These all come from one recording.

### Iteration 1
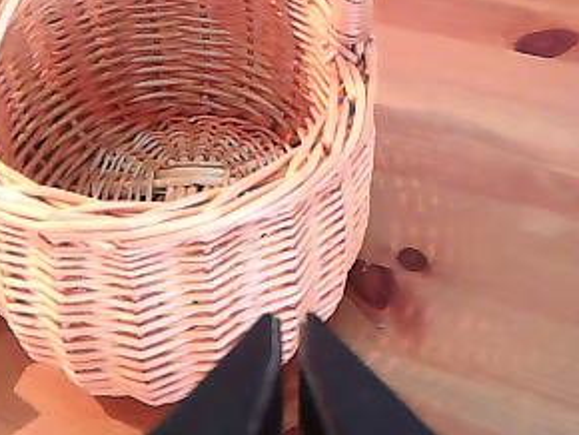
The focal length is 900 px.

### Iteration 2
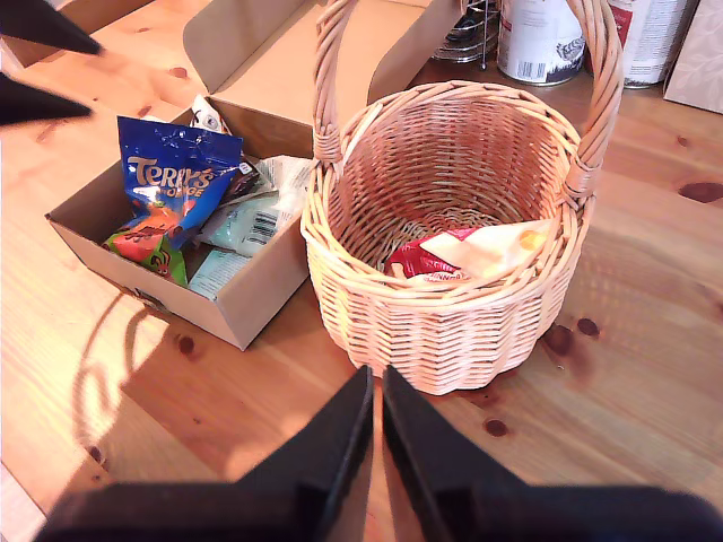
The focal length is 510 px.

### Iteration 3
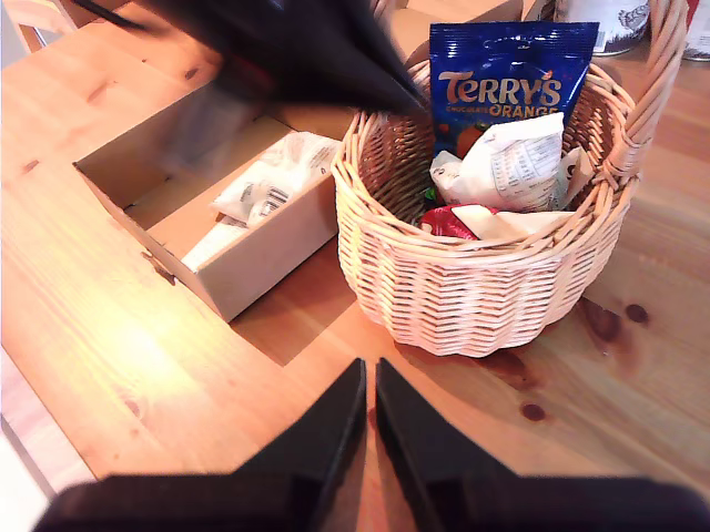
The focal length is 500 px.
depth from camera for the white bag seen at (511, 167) I'd estimate 30.0 cm.
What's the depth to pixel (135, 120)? About 59.2 cm.
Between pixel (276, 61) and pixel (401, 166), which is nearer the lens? Pretty sure it's pixel (276, 61).
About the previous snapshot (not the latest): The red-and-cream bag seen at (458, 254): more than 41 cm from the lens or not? No.
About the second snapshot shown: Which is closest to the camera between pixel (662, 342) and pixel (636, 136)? Pixel (662, 342) is closer to the camera.
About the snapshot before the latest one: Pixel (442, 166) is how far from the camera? The depth is 42.9 cm.
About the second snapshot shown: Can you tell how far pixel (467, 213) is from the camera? 45.1 cm, roughly.
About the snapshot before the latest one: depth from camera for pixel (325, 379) It's roughly 37.9 cm from the lens.
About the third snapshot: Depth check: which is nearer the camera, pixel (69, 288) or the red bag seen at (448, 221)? Going with the red bag seen at (448, 221).
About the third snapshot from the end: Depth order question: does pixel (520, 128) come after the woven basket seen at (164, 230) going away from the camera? Yes.
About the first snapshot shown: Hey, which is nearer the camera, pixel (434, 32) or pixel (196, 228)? Pixel (196, 228).
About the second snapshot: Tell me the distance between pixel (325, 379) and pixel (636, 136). ~39.2 cm
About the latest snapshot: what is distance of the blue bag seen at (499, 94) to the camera The blue bag seen at (499, 94) sits about 35.2 cm away.
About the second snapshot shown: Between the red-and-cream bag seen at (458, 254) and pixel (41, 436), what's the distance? roughly 32.8 cm
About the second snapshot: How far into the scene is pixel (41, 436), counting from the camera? 37.5 cm from the camera.
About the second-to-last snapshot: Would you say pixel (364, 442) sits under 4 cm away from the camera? No.
